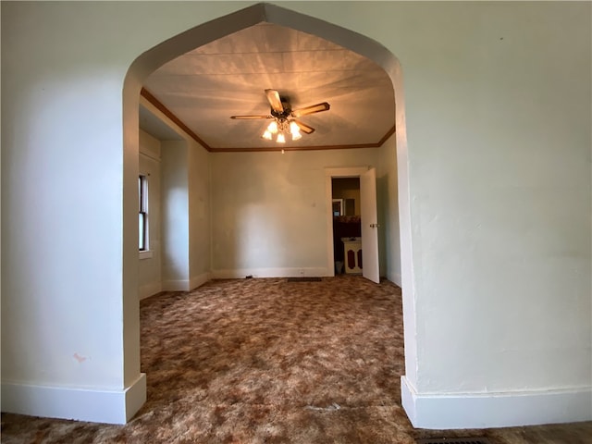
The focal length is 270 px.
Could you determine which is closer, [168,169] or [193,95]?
[193,95]

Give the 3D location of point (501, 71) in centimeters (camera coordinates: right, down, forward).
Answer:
(102, -75, 134)

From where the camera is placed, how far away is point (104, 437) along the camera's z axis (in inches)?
48.4

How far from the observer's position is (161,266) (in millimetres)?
4305

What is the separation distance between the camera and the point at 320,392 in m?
1.56

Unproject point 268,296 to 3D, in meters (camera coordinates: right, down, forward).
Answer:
(-0.39, 1.06, 3.85)

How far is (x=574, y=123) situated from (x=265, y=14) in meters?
1.67

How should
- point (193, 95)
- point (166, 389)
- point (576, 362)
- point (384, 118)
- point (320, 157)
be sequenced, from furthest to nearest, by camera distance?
point (320, 157) → point (384, 118) → point (193, 95) → point (166, 389) → point (576, 362)

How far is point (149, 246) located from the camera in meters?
4.06

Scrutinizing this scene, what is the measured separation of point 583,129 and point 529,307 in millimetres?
915

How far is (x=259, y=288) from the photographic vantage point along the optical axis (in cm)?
438

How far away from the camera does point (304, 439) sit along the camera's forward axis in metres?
1.21

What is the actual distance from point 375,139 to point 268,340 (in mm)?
3974

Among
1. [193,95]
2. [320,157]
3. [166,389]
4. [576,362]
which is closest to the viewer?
[576,362]

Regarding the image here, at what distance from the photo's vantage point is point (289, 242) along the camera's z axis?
531cm

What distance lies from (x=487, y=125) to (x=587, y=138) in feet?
1.62

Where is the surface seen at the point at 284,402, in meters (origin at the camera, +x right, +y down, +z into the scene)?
(-0.06, 0.99, 1.48)

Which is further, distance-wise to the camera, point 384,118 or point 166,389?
point 384,118

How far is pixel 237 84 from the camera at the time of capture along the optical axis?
2.83 meters

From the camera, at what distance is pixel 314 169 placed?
5301 millimetres

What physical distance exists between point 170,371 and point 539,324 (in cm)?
215

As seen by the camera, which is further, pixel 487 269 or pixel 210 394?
pixel 210 394

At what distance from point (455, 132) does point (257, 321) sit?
2404 mm
